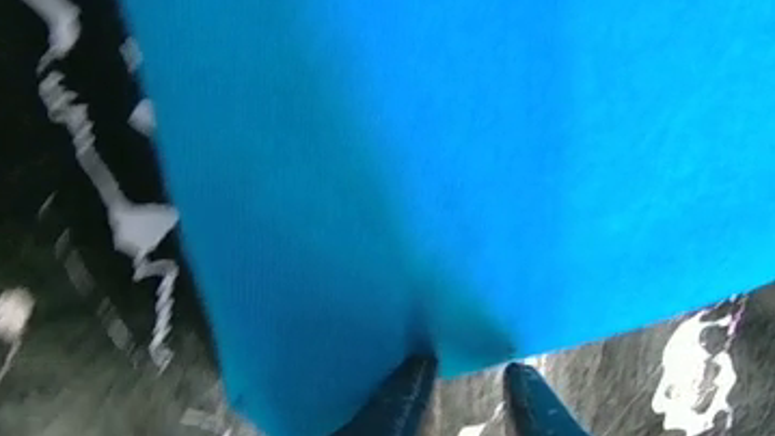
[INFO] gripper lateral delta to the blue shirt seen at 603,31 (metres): right by 0.020
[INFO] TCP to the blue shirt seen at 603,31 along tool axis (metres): 0.025
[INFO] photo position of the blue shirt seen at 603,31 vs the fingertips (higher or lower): higher
